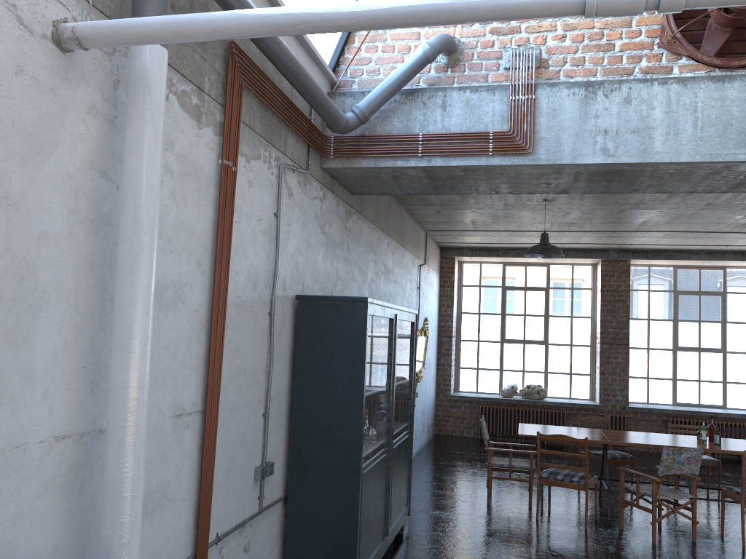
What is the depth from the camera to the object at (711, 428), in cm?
778.8
